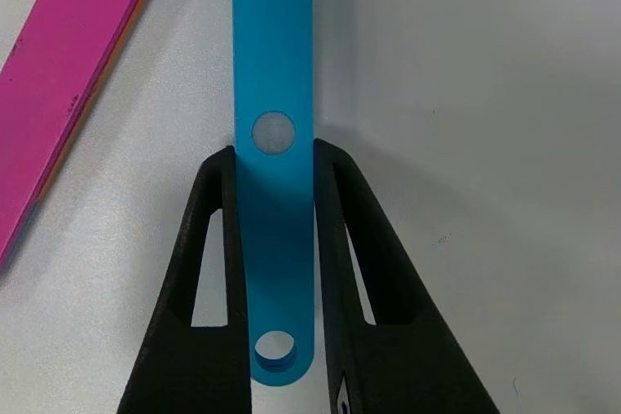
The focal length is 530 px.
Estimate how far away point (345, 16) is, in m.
0.132
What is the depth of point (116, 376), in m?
0.139
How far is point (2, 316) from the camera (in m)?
0.138
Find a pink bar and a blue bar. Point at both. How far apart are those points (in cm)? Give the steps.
Pink bar: pixel (50, 99), depth ~ 12.1 cm
Blue bar: pixel (272, 49), depth ~ 12.0 cm
Offset in the image plane ~ 5.2 cm
Depth offset = 12.1 - 12.0 = 0.1 cm
Total distance = sqrt(offset in the image plane**2 + depth offset**2) = sqrt(5.2**2 + 0.1**2) = 5.2 cm
